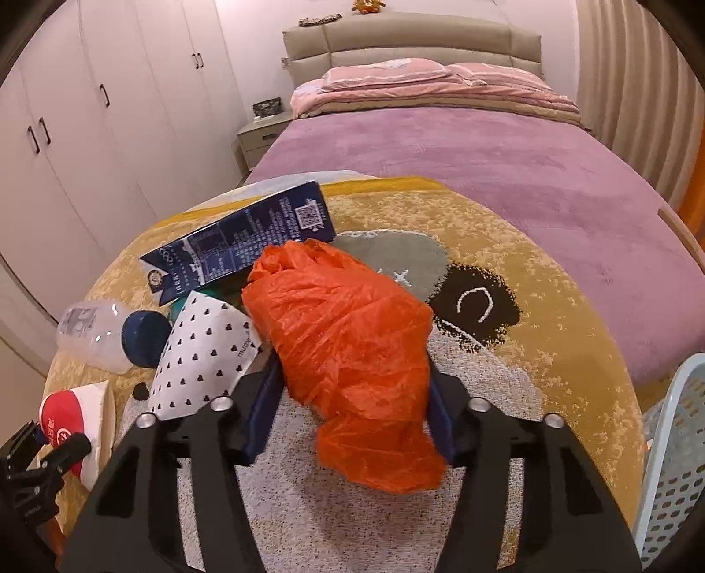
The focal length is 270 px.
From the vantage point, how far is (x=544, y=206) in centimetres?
50.1

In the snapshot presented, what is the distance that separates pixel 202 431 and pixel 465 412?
0.08 m

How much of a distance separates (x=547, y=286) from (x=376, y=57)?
6.327 feet

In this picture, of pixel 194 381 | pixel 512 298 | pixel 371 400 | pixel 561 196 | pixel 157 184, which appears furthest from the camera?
pixel 157 184

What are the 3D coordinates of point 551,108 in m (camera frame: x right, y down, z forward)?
(1.149, -1.031, 0.986)

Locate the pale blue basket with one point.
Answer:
(674, 463)

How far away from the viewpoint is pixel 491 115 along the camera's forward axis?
1.00 metres

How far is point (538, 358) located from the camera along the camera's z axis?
118mm

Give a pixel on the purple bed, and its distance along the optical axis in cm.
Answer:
[485, 176], 60.1 cm

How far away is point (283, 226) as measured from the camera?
6.00 inches

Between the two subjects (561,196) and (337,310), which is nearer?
(337,310)

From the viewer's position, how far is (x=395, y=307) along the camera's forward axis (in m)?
0.10

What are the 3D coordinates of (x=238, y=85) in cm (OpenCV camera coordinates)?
(-94.6, -167.0, 164.6)

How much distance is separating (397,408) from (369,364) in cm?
1.8

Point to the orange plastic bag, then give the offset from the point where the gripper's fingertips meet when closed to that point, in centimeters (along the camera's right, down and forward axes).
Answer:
(348, 353), offset (-0.2, -1.4, -4.1)

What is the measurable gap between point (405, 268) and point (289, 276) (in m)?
0.09

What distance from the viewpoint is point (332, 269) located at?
0.11 meters

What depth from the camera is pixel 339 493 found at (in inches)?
3.88

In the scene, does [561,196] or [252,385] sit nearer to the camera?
[252,385]

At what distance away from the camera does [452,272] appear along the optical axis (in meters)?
0.16
